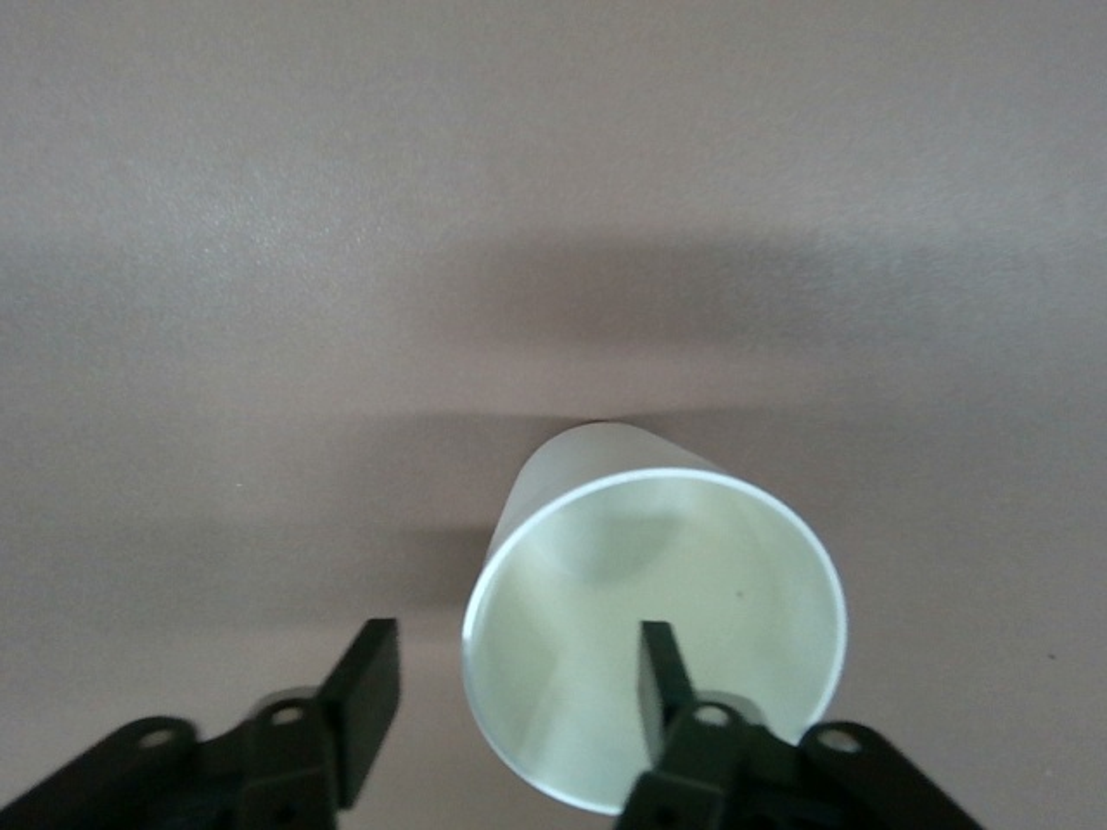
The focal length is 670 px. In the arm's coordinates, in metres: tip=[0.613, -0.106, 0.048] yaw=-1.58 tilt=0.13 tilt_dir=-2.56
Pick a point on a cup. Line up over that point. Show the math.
Cup: at (597, 606)
Spot straight below the gripper: (516, 675)
Error right in the picture ≈ 0.025 m
Error up in the picture ≈ -0.003 m
Picture right, in the arm's axes = (cos(yaw), sin(yaw)) = (cos(-1.58), sin(-1.58)) = (-0.009, -1.000)
Picture up, in the arm's axes = (-sin(yaw), cos(yaw)) = (1.000, -0.009)
Move = error right × picture right + error up × picture up = 0.025 × (-0.009, -1.000) + (-0.003) × (1.000, -0.009) = (-0.003, -0.025) m
Goal = tip + move = (0.613, -0.106) + (-0.003, -0.025) = (0.610, -0.131) m
Length of the move = √((-0.003)² + (-0.025)²) = 0.025 m
Lined up already (within 0.02 m)? 0.025 ≥ 0.02, so no
